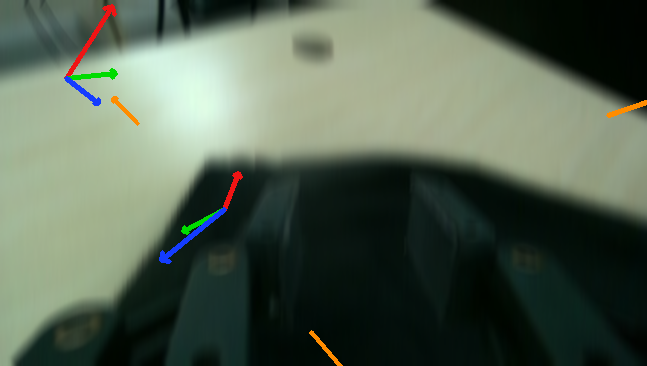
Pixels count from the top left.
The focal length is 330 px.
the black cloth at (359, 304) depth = 20 cm
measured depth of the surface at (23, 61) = 120 cm
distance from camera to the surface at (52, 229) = 20 cm
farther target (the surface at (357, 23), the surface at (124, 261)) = the surface at (357, 23)
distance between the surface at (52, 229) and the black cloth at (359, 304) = 20 cm
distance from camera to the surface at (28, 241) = 20 cm
